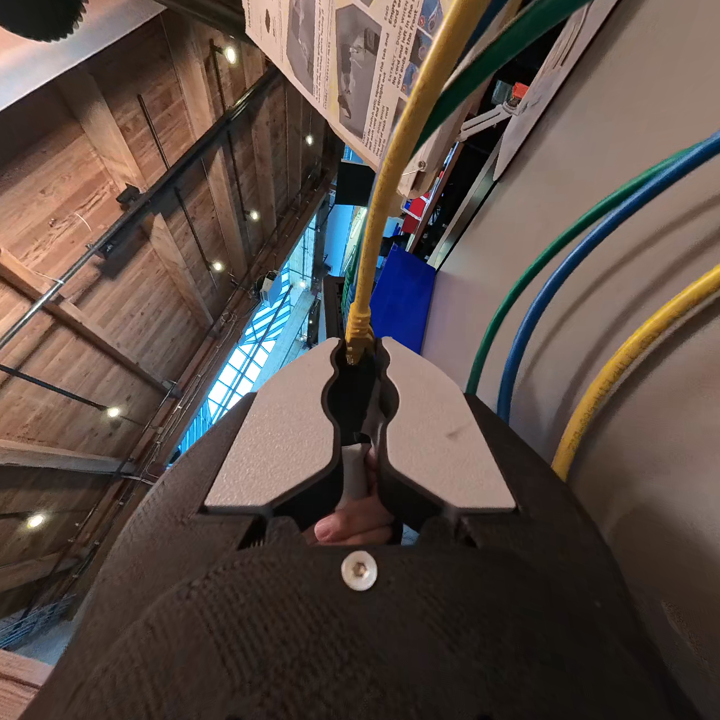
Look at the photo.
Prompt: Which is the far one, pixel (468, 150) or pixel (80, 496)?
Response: Pixel (80, 496)

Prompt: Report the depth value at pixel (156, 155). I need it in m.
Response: Approx. 3.18 metres

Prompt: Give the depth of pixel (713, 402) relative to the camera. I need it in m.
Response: Approx. 0.09 metres

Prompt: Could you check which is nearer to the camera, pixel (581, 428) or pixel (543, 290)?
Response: Pixel (581, 428)

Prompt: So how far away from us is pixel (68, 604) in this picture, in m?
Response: Approx. 3.89 metres

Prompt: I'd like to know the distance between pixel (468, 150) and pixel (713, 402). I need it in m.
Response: Approx. 1.93 metres

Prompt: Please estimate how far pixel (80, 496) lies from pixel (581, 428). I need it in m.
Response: Approx. 5.66 metres

